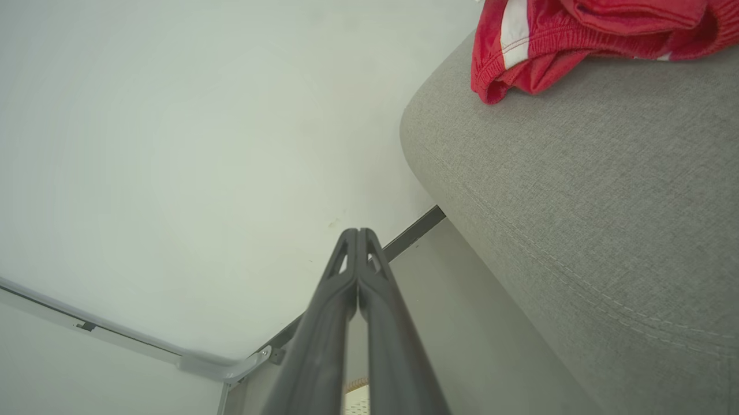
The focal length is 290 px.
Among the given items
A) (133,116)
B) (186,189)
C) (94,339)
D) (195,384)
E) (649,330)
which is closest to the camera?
(649,330)

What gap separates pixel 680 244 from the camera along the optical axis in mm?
138

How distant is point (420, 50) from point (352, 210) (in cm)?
35.4

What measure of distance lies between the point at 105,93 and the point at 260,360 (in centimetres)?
75.8

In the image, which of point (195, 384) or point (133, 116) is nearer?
point (133, 116)

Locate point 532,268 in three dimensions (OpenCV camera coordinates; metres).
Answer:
(0.121, 0.030, 0.211)

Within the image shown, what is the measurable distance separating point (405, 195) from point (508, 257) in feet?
1.514

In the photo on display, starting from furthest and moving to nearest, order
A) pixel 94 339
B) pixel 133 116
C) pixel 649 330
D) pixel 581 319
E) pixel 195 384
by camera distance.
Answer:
pixel 195 384 > pixel 94 339 > pixel 133 116 > pixel 581 319 > pixel 649 330

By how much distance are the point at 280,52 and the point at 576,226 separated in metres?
0.503

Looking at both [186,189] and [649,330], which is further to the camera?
[186,189]

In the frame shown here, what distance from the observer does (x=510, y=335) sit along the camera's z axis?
48.5 cm

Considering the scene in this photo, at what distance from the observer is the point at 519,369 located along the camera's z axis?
1.468 feet

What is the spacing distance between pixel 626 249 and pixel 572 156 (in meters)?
0.076

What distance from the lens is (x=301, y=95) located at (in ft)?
1.689

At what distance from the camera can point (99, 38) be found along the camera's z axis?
1.325 ft

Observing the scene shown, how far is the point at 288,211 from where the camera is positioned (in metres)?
0.649

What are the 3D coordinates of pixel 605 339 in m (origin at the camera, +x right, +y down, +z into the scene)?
(0.141, 0.066, 0.164)

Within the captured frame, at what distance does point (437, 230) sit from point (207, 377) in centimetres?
82.5

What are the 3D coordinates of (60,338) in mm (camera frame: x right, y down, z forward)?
(-761, 268, 640)

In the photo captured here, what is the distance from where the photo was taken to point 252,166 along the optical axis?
0.573 meters

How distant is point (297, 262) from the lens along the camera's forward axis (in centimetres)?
73.9

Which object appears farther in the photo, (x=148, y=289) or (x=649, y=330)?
(x=148, y=289)

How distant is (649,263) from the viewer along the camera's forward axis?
147 mm
